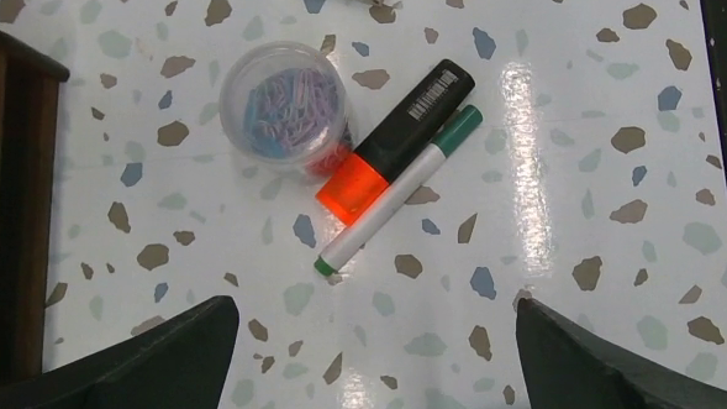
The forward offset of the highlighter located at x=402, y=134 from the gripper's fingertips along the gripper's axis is 0.128 m.
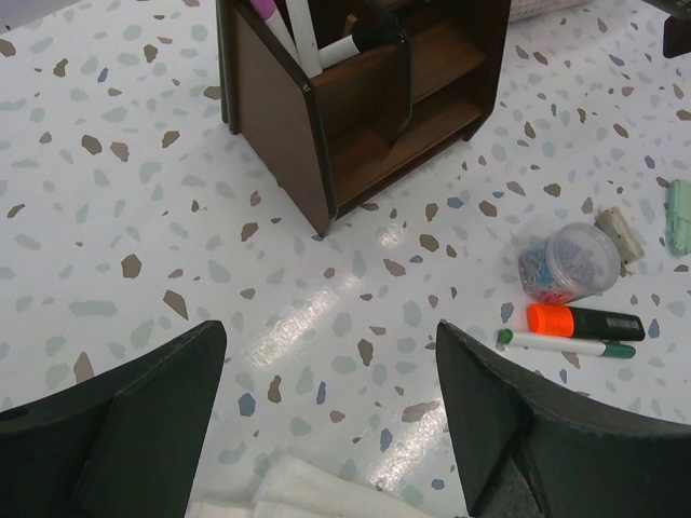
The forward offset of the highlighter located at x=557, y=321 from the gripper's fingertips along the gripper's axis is 0.113 m.
